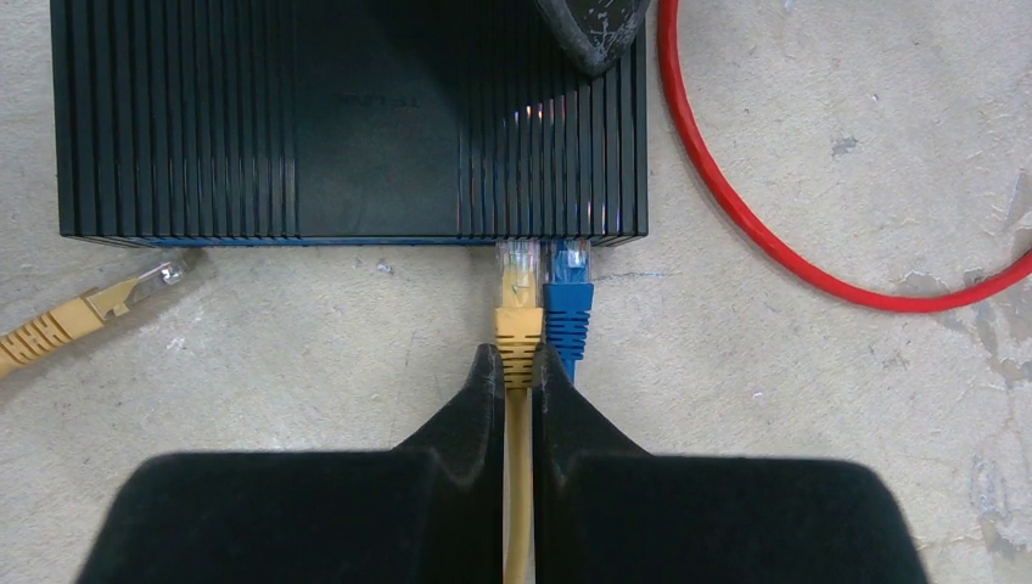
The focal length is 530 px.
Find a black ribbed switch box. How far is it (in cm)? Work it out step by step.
Position in the image: (278, 122)
Edges: (56, 122), (644, 122)
Size in the image = 644 - 56 = 588 px
Physical size ≈ 13.9 cm
Distance from the camera = focal length * physical size / size in the image = 530 * 13.9 / 588 = 12.5 cm
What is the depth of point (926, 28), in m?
0.187
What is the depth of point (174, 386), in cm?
14.6
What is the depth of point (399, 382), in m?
0.157
